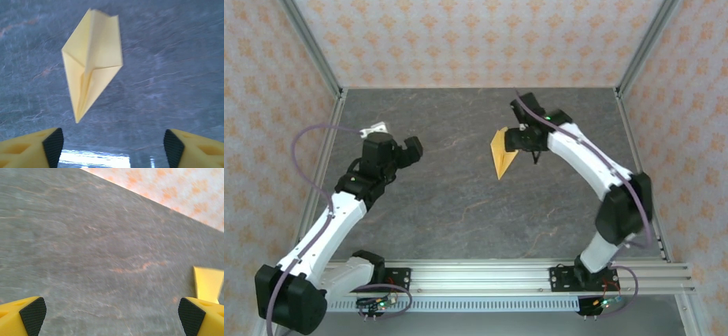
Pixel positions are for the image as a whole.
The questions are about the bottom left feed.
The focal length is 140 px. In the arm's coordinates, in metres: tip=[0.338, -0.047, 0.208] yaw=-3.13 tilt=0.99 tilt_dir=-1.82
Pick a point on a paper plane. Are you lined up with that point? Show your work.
Paper plane: at (208, 282)
Spot straight below the gripper: (74, 317)
Gap right in the picture: about 0.353 m
Gap up in the picture: about 0.092 m
Picture right, in the arm's axes = (cos(yaw), sin(yaw)) = (cos(-3.13), sin(-3.13)) = (-1.000, -0.012)
Picture up, in the arm's axes = (-sin(yaw), cos(yaw)) = (0.012, -1.000)
Move = gap right * picture right + gap up * picture up = 0.353 * (-1.000, -0.012) + 0.092 * (0.012, -1.000) = (-0.352, -0.096) m
Target = tip + move = (0.338, -0.047) + (-0.352, -0.096) = (-0.014, -0.143) m
Length of the move = sqrt((-0.352)^2 + (-0.096)^2) = 0.365 m
Lined up (within 0.02 m)? 0.365 >= 0.02, so no
